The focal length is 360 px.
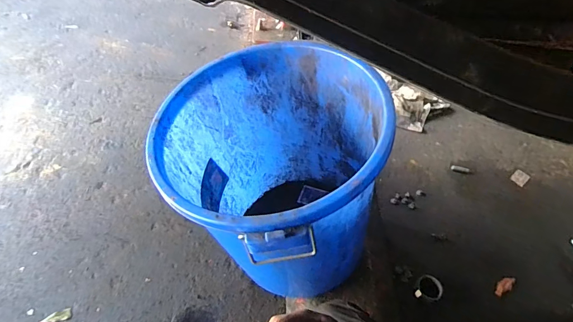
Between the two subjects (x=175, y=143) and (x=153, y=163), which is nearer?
(x=153, y=163)

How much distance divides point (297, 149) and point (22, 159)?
0.820 m

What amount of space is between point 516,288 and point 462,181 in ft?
1.149

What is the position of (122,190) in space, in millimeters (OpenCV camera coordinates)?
(-473, 85, 1030)

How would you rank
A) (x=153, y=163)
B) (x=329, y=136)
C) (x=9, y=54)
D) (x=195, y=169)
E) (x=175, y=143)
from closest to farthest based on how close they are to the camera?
(x=153, y=163) → (x=175, y=143) → (x=195, y=169) → (x=329, y=136) → (x=9, y=54)

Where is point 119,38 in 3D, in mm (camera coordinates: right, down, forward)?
(-712, -522, 1537)

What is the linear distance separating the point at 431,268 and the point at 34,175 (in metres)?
1.154

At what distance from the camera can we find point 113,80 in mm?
1336

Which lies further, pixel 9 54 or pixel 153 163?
pixel 9 54

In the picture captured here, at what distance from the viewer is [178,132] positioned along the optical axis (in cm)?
69.3

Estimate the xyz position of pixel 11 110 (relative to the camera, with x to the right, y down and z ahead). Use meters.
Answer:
(-0.911, -0.166, 1.185)

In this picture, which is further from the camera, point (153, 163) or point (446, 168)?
point (446, 168)

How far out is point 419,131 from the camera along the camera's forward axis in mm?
1296

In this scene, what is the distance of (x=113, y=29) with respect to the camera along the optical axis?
1580 mm

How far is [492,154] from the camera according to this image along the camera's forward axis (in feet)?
4.143

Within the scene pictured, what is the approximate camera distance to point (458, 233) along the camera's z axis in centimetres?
103.7

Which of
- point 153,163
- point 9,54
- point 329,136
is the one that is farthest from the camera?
point 9,54

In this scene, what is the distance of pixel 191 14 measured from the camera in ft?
5.490

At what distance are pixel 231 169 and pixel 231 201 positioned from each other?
88mm

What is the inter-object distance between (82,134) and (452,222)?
117.0 centimetres

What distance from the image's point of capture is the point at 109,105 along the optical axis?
124.8cm

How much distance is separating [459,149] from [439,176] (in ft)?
0.524

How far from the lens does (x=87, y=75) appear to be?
4.415 ft
